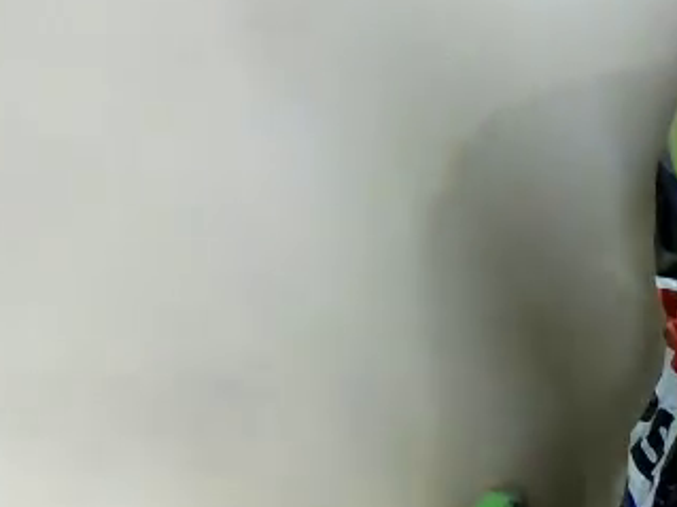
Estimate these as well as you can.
Work out how far the point at [569, 111] is from the camera's viewpoint. In m, please. Number only.
=> 0.124
Looking at this photo, what's the depth of the point at [194, 416] in m? Number only.
=> 0.159
From where the camera is, is the point at [629, 51] the more distant one compared to the point at [529, 397]? Yes or no?
=> No.
camera to the point at [264, 484] distance pls
In m, please. Number only.
=> 0.161
Estimate depth: the point at [535, 463]. In m, please. Number only.
=> 0.145
Depth estimate for the point at [557, 228], please. In m, please. Number only.
=> 0.131
Straight-line distance, the point at [535, 463] to the point at [194, 416] in m? Number only.
=> 0.072
